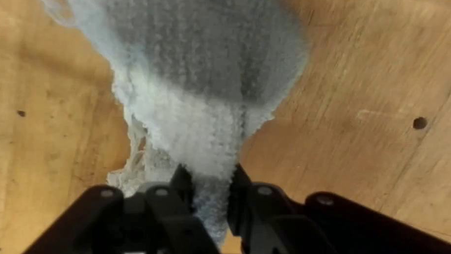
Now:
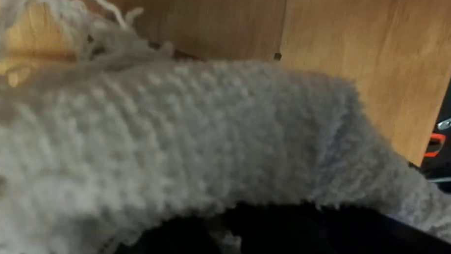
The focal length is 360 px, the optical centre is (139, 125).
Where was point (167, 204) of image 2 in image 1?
moved
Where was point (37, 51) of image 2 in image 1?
out of view
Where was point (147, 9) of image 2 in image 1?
out of view
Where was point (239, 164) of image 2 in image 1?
moved
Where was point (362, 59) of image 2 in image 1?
out of view
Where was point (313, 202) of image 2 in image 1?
on the gripper
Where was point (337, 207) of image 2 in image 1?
on the gripper
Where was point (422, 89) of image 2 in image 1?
out of view
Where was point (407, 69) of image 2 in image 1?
out of view
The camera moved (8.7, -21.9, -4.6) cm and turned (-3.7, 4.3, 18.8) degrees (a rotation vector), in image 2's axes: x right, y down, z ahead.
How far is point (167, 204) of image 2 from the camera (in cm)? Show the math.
Same point in image 1: it moved, so can't triangulate
Depth: about 9.9 cm
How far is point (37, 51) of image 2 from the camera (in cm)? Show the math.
Same point in image 1: out of view, so can't triangulate
Depth: about 23.7 cm
